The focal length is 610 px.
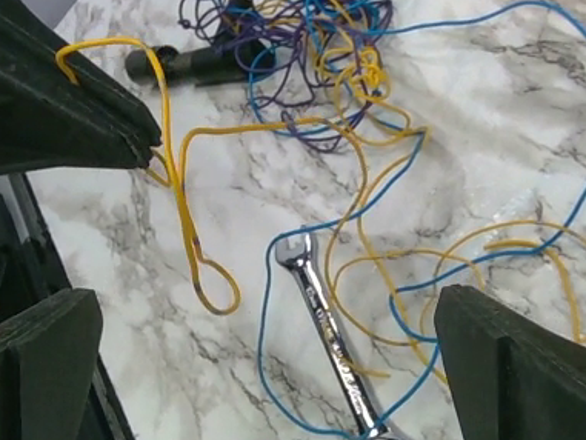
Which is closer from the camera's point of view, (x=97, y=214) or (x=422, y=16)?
(x=422, y=16)

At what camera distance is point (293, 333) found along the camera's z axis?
12.42 inches

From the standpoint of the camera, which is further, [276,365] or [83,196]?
[83,196]

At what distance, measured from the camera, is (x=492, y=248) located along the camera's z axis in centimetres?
27.1

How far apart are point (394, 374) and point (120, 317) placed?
0.202 m

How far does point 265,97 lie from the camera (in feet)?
1.287

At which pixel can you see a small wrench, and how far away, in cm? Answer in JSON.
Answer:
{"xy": [337, 353], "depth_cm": 29.1}

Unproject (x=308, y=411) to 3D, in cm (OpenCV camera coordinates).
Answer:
(0.8, 9.3, 29.3)

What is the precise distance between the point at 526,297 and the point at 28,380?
0.679 feet

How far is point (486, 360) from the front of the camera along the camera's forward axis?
4.51 inches

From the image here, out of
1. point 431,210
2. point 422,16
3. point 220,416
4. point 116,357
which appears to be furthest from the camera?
point 116,357

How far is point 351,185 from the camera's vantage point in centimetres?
32.9

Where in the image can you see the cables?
[291,20]

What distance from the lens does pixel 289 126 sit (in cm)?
37.1

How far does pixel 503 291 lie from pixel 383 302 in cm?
5.7

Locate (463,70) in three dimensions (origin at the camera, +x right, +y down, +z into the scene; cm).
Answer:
(8.9, -7.8, 31.4)

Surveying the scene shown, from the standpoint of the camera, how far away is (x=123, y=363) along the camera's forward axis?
1.245 feet

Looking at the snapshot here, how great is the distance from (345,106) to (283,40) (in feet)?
0.201

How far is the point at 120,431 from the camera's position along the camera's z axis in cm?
36.0
